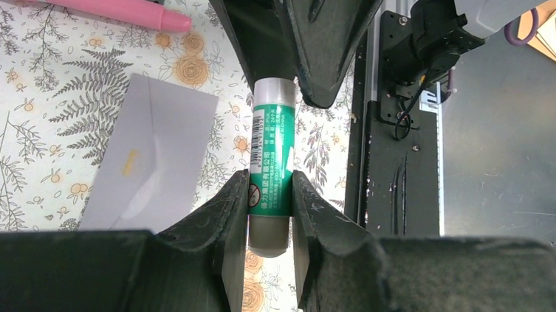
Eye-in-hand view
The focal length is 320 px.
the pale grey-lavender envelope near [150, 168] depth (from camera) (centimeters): 37.3
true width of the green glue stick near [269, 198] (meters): 0.018
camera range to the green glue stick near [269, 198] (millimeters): 131
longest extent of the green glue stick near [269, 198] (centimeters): 7.6
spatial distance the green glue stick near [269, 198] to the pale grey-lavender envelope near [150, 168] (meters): 0.282
